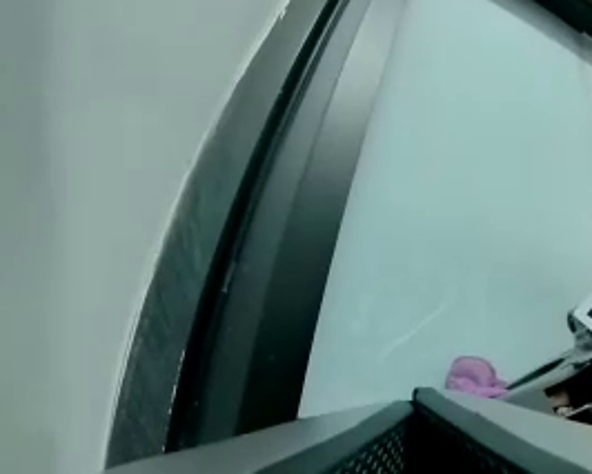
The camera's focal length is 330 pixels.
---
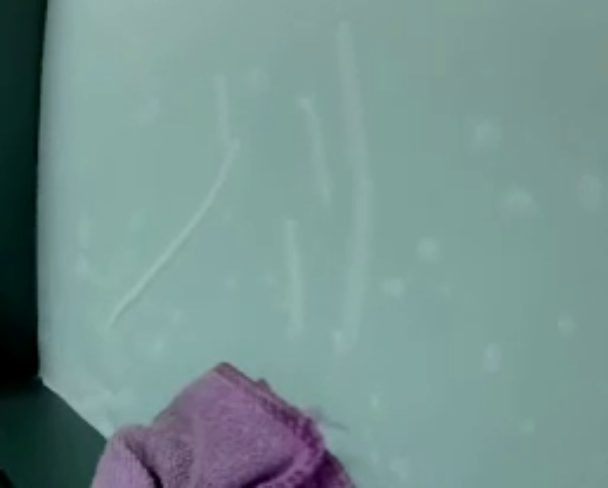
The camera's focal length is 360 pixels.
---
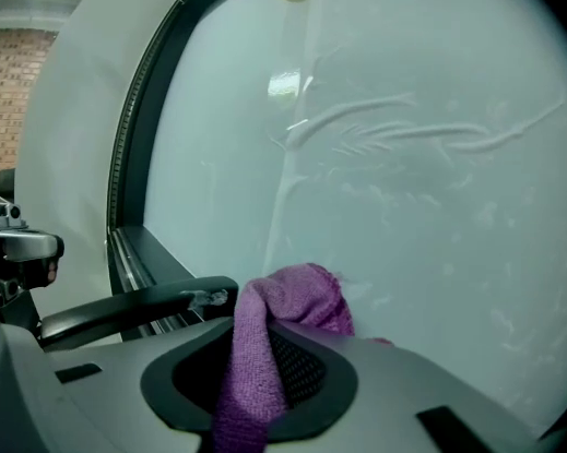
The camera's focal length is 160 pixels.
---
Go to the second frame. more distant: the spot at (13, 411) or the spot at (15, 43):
the spot at (15, 43)
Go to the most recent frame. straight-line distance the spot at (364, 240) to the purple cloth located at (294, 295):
2.3 inches
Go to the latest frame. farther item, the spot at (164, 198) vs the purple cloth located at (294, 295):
the spot at (164, 198)
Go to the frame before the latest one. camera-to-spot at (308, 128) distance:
3.9 inches
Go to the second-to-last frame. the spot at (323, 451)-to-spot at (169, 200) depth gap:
0.9 inches
